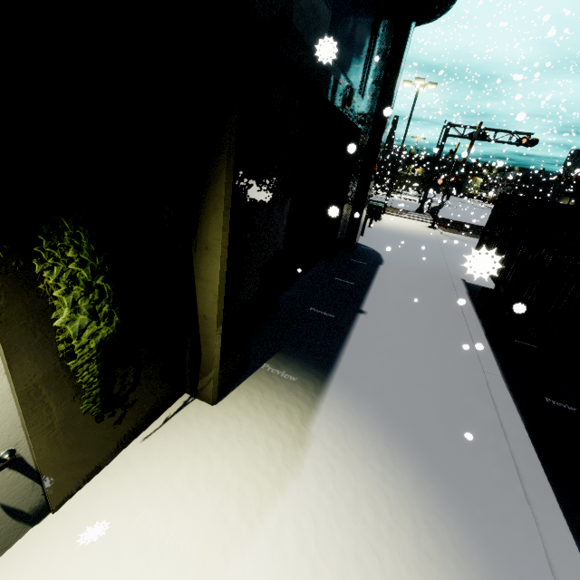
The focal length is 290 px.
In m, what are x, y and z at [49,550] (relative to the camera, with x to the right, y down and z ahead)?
(-2.03, 2.20, 2.44)

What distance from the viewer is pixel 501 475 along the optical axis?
3.78m

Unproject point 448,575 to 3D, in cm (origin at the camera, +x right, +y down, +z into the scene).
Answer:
(148, 267, 271)

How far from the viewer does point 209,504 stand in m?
2.93

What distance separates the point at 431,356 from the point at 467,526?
132 inches

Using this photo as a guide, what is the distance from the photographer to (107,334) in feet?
7.81

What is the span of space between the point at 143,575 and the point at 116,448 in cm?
122

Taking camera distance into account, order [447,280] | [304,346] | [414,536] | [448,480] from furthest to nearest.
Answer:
[447,280]
[304,346]
[448,480]
[414,536]

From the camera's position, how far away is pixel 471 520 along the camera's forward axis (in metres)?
3.20

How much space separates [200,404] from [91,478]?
1.37m

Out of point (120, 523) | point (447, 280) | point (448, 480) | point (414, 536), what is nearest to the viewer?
point (120, 523)

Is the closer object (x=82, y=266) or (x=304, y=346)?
(x=82, y=266)

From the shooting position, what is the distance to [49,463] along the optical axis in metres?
2.47

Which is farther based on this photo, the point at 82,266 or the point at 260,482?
the point at 260,482

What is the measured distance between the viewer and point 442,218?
30.8 m

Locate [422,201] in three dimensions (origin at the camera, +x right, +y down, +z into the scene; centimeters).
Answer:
(1468, -977, 3206)

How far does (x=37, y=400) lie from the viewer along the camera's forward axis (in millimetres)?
2211

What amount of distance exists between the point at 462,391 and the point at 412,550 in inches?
123

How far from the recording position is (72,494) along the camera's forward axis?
9.16 ft

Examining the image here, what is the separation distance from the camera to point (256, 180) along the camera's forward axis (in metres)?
3.28

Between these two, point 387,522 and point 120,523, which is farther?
point 387,522

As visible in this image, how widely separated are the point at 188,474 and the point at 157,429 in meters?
0.76

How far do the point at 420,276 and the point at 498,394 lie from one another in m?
6.38
